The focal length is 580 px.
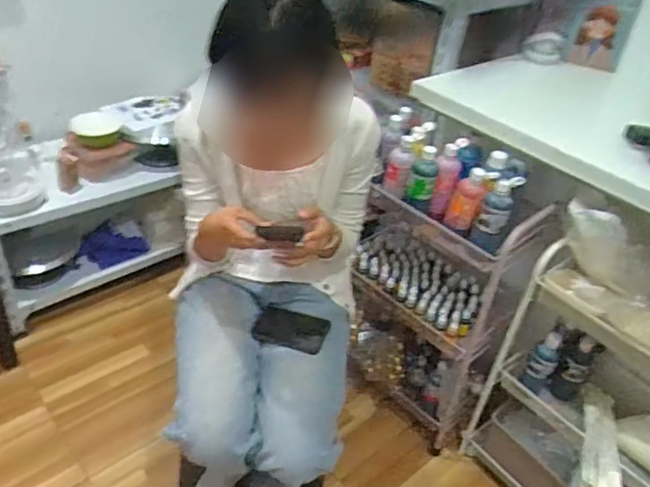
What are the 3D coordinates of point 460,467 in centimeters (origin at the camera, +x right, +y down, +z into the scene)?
(34.9, 57.8, 150.5)

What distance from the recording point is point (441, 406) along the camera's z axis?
150.8 centimetres

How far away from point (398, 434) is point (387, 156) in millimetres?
766

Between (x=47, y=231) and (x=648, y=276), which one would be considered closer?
(x=648, y=276)

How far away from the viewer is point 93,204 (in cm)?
170.2

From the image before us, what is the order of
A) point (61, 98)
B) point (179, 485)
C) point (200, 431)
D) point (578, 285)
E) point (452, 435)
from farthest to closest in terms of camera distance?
point (61, 98) → point (452, 435) → point (179, 485) → point (578, 285) → point (200, 431)

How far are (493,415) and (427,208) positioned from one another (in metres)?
0.558

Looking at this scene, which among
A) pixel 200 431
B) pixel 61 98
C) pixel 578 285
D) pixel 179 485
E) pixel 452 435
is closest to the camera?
pixel 200 431

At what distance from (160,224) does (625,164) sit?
136.3cm

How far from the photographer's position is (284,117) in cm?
100.4

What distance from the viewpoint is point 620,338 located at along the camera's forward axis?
3.694ft

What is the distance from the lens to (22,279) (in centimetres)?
160.5

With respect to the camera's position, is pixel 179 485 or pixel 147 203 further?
pixel 147 203

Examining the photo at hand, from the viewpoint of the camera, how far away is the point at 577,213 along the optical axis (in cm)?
112.6

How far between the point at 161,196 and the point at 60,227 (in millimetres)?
354

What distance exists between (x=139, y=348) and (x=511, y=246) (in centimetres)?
111.1

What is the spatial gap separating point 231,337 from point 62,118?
116.8cm

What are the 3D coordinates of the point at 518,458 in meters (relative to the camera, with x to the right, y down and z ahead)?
(0.467, 0.518, 1.406)

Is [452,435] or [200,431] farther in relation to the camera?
[452,435]

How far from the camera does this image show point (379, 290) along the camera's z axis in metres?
1.442

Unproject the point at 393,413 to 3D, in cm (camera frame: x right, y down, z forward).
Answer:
(18.6, 46.5, 159.1)

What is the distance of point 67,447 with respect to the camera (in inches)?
56.31

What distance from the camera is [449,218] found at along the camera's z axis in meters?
1.266
